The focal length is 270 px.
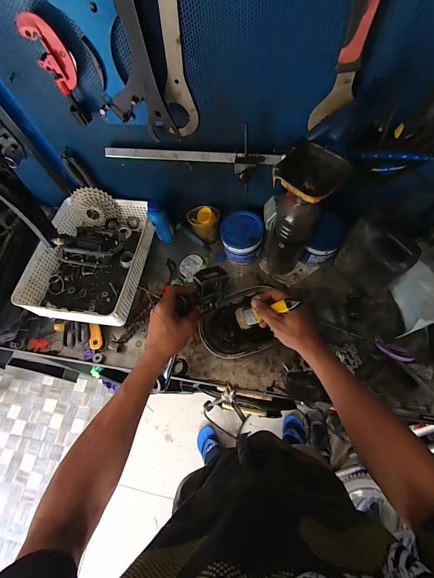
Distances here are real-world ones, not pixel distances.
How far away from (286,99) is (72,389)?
5.316 feet

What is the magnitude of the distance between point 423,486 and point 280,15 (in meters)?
0.620

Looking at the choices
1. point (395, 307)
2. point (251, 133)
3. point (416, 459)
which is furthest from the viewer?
point (395, 307)

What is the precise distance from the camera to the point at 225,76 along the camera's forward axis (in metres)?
0.422

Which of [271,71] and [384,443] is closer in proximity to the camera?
[384,443]

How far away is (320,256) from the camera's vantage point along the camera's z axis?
64.1 centimetres

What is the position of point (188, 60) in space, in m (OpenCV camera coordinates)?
(-0.043, -0.348, 0.409)

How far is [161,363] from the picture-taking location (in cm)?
42.4

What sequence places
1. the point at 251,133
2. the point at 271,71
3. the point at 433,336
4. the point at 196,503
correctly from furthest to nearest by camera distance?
the point at 433,336 → the point at 251,133 → the point at 271,71 → the point at 196,503

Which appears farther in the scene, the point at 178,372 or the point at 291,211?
the point at 178,372

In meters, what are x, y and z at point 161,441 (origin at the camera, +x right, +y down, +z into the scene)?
(-0.275, 0.756, 1.325)

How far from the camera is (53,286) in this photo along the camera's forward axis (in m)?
0.674

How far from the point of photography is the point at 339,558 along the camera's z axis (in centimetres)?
24.3

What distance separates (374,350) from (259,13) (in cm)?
61.3

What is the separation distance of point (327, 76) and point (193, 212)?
0.394 m

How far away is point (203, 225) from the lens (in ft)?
2.227

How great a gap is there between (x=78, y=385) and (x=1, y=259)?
99.3 centimetres

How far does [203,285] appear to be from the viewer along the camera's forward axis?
486mm

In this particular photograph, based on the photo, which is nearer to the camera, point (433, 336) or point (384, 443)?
point (384, 443)

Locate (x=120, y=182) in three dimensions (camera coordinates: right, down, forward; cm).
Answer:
(-23.9, -26.3, 66.2)

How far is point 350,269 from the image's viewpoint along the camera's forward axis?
0.615 metres

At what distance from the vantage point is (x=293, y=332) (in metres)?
0.452

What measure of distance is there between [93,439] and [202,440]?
1058 mm
